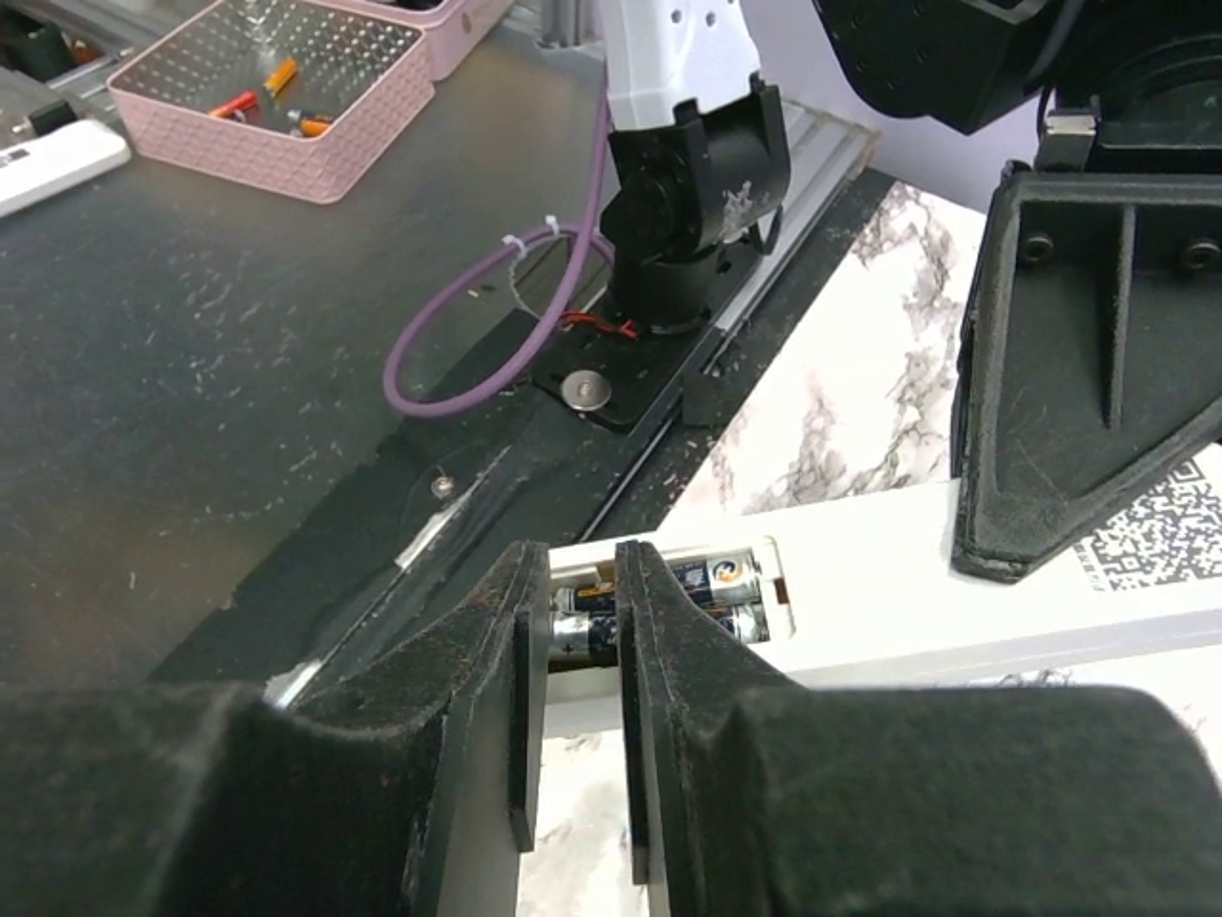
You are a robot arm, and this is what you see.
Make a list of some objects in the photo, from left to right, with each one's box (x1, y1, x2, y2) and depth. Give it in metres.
white power strip: [0, 118, 130, 218], 0.516 m
pink plastic basket: [109, 0, 433, 203], 0.625 m
orange battery: [210, 90, 258, 118], 0.585 m
orange battery: [263, 57, 298, 97], 0.613 m
white plastic box: [546, 447, 1222, 736], 0.137 m
silver black battery: [550, 604, 769, 667], 0.145 m
silver black battery: [554, 583, 617, 615], 0.151 m
silver black battery: [670, 550, 762, 608], 0.147 m

